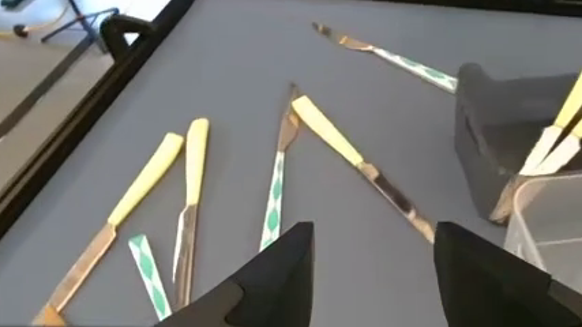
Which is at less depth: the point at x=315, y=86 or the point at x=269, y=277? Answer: point at x=269, y=277
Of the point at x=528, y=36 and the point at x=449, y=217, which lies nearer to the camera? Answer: point at x=449, y=217
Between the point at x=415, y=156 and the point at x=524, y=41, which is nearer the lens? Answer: point at x=415, y=156
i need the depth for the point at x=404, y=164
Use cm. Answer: 43.2
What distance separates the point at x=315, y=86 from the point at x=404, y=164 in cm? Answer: 15.6
